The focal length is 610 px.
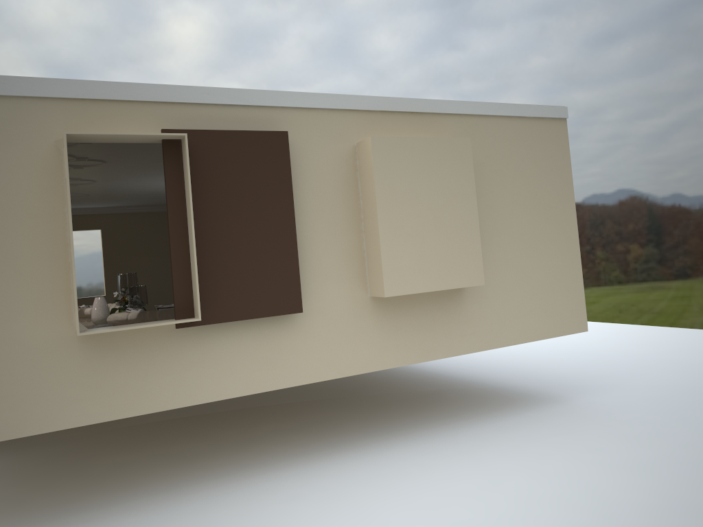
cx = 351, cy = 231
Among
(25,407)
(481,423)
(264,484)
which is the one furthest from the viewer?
(481,423)

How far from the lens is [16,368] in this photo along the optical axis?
4062 mm

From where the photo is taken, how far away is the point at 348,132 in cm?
533

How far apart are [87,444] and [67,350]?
2.70 m

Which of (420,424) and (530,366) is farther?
(530,366)

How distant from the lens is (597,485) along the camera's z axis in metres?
4.21

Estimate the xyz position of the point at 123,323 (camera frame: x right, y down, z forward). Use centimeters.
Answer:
(-255, 104, 680)

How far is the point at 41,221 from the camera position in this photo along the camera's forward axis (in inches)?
165

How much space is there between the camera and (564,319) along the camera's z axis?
20.7 ft

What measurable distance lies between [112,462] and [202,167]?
10.1 feet

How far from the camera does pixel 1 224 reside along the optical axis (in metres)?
4.09

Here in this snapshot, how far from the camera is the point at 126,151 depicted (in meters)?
6.91

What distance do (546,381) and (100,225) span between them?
9.06 metres

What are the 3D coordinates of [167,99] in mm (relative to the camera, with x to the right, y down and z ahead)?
(-1405, -1005, 4634)

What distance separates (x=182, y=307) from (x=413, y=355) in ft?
6.99

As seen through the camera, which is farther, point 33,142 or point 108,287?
point 108,287

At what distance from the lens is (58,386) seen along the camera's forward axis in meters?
4.17

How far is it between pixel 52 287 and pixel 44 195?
0.64 meters

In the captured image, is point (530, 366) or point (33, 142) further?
point (530, 366)

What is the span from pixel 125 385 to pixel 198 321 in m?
0.67

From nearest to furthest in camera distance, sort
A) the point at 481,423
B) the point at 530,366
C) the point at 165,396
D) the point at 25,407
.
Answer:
1. the point at 25,407
2. the point at 165,396
3. the point at 481,423
4. the point at 530,366

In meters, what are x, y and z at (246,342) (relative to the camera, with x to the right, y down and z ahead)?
(-0.83, 0.88, 4.78)

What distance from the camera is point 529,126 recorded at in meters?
6.30
